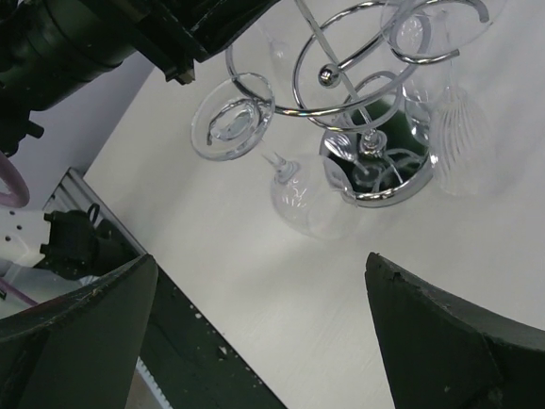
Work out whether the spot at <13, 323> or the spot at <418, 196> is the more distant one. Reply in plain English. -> Ranking the spot at <13, 323> and the spot at <418, 196> by depth, the farther comes out as the spot at <418, 196>.
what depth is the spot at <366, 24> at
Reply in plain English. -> The image puts the spot at <366, 24> at a depth of 52.5 cm.
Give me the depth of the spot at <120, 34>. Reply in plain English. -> Seen from the camera, the spot at <120, 34> lies at a depth of 20.4 cm.
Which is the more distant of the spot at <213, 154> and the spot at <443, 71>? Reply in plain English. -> As for the spot at <213, 154> and the spot at <443, 71>, the farther away is the spot at <443, 71>.
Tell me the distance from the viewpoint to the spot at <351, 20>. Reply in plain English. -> In this image, the depth of the spot at <351, 20> is roughly 54.0 cm.
